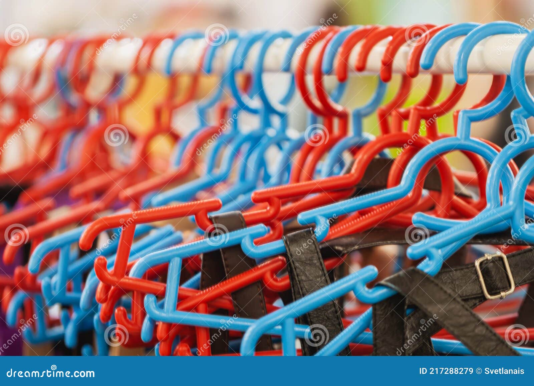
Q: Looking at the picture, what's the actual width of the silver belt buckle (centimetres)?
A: 2.4
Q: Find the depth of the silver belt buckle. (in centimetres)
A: 66.8
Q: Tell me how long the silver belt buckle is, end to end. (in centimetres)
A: 3.5
